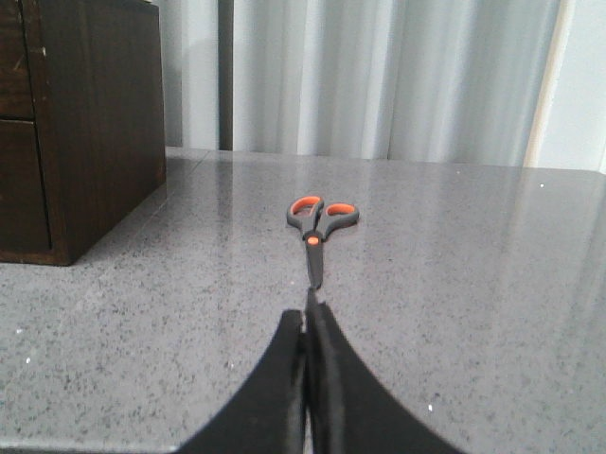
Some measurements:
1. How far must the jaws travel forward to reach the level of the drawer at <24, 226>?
23.2 cm.
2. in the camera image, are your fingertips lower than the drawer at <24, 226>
Yes.
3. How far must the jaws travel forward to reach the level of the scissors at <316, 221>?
35.9 cm.
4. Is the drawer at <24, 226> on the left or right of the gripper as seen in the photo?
Left.
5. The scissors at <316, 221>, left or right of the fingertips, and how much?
Right: 1.2 cm.
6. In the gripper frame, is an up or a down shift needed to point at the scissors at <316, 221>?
Down.
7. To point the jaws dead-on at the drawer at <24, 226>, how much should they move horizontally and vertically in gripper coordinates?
Left: 21.4 cm, then down: 6.2 cm.
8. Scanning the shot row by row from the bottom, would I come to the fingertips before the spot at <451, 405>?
No.
